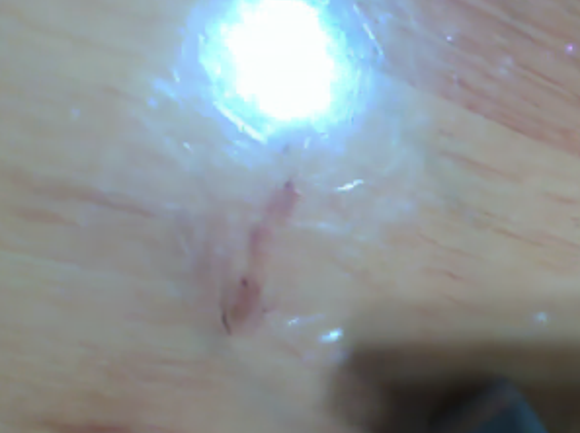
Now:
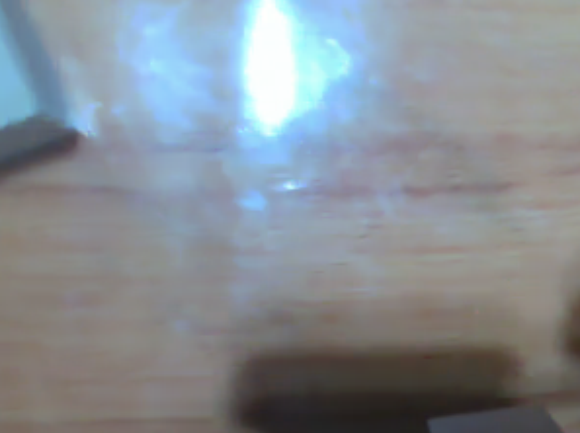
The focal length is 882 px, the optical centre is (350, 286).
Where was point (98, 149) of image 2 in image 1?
out of view
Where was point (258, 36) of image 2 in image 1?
out of view
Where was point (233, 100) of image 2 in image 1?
out of view
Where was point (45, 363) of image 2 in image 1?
out of view
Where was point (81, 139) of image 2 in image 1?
out of view
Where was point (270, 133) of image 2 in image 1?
out of view
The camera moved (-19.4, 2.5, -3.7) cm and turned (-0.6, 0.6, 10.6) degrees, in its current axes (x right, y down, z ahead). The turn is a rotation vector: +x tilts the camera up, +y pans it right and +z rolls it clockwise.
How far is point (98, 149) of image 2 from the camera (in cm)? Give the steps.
Match in image 1: out of view, so can't triangulate
Depth by eye ≈ 29.6 cm
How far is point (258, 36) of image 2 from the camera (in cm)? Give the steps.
Match in image 1: out of view, so can't triangulate
Depth by eye ≈ 29.5 cm
